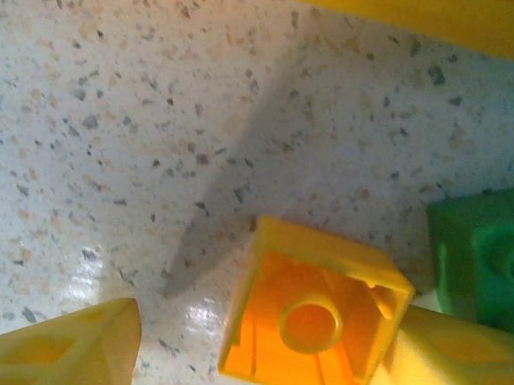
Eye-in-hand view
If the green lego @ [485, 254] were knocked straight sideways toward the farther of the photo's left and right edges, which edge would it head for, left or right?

Left.

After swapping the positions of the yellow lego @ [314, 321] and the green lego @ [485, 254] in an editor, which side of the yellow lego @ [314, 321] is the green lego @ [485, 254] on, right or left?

Left.

